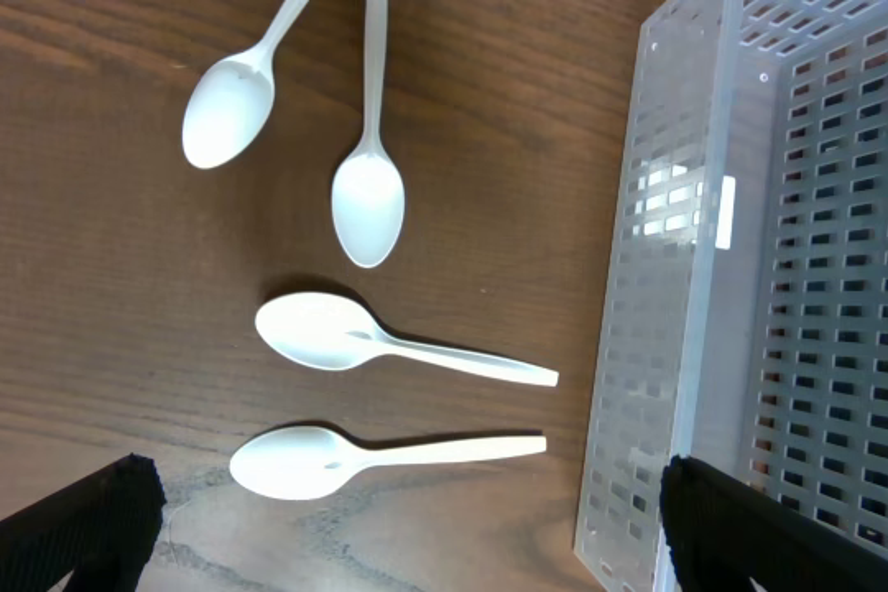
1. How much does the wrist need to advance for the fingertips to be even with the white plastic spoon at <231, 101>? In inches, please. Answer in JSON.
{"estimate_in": 8.1}
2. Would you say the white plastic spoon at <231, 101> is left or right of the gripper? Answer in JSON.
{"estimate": "left"}
